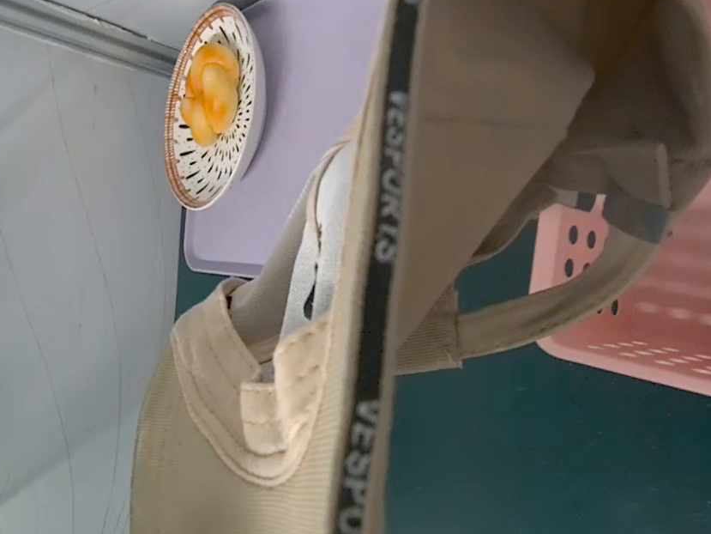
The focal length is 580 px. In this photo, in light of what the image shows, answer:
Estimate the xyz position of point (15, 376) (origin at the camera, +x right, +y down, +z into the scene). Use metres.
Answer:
(-0.392, 0.119, 0.642)

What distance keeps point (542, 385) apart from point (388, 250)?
313 millimetres

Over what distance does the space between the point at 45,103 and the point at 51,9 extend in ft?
0.307

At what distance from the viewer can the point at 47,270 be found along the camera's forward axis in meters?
0.665

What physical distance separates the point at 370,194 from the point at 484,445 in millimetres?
340

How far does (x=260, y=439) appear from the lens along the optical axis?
13.9 cm

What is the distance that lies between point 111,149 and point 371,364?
2.386 feet

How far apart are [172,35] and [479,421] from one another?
0.570 m

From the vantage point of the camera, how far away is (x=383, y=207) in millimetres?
74

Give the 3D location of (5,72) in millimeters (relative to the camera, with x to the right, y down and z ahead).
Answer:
(-385, -197, 635)

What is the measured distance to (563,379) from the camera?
0.350 metres

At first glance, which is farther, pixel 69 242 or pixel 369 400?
pixel 69 242

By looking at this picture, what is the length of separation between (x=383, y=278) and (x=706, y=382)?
19.7 centimetres

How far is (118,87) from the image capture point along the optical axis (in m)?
0.720

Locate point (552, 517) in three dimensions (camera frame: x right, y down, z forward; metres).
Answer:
(0.118, 0.140, 0.340)

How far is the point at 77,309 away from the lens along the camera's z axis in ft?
2.256

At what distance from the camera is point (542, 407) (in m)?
0.355

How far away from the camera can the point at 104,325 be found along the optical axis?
2.327 ft

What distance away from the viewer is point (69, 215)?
2.236 feet
